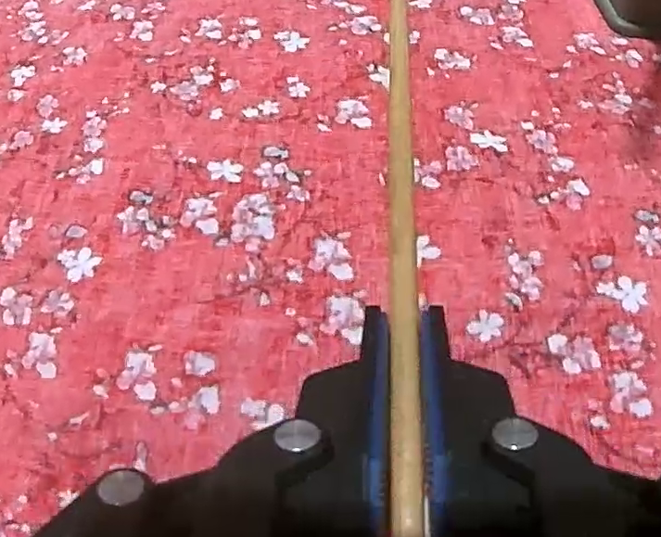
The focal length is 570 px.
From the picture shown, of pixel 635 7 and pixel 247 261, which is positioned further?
pixel 635 7

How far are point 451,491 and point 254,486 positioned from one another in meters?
0.027

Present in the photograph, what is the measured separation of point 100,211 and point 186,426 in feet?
0.227

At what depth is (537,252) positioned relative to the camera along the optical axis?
0.467ft

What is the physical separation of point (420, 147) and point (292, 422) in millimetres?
101

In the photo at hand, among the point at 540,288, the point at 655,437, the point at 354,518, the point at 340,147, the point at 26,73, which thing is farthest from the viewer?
the point at 26,73

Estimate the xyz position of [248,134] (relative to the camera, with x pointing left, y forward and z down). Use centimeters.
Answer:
(2.5, 16.9, -4.0)

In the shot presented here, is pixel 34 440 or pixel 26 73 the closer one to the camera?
pixel 34 440

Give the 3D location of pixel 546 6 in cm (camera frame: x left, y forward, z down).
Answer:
(-8.5, 19.8, -10.3)

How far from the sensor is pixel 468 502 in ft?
0.237

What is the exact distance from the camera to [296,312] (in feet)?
0.454

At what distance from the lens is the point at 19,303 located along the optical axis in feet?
0.466

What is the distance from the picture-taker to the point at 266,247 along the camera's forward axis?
148mm

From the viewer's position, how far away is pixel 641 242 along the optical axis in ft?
0.463

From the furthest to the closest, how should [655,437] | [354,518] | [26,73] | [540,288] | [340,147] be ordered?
[26,73], [340,147], [540,288], [655,437], [354,518]

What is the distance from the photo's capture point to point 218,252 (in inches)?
5.81

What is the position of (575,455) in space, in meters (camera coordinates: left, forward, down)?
(-0.034, 0.075, 0.028)

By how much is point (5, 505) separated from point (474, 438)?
11.1cm

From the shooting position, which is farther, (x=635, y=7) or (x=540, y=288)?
(x=635, y=7)

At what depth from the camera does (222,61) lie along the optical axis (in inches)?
7.38

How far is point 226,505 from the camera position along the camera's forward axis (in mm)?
71

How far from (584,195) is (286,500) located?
121mm

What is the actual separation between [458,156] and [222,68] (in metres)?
0.087
